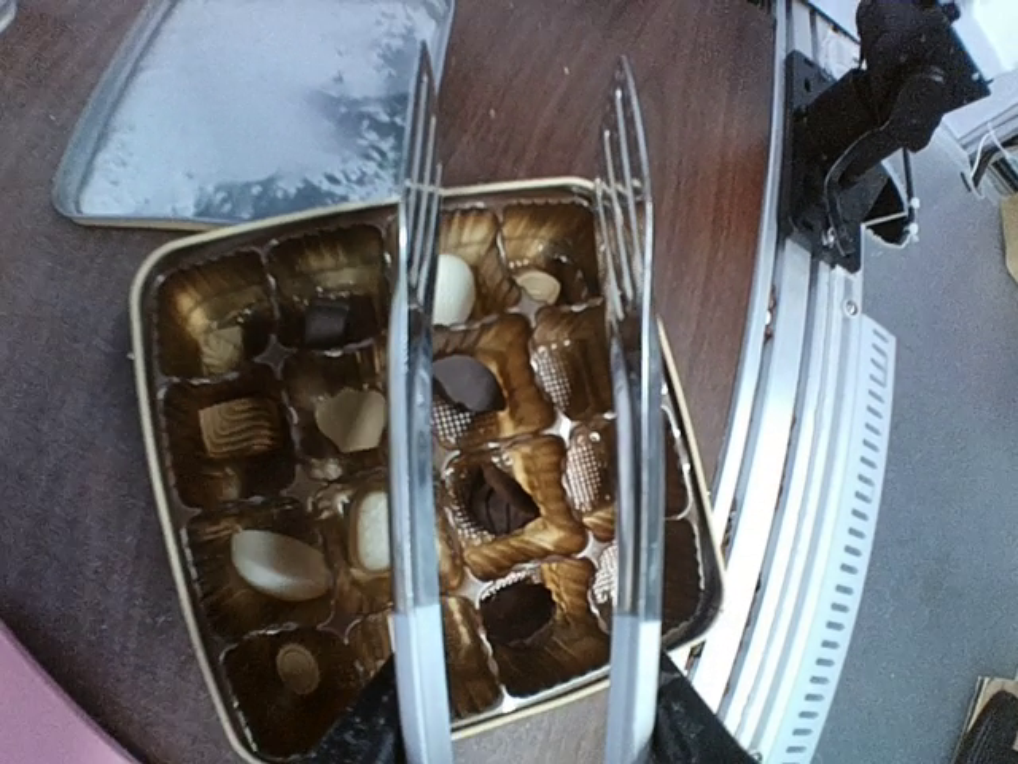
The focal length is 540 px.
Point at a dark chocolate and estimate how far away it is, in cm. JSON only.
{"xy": [468, 385], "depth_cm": 20.5}
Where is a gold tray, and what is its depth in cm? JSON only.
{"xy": [231, 382], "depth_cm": 16.3}
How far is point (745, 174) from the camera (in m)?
0.30
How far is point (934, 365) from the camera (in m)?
0.32
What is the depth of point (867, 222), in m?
0.32
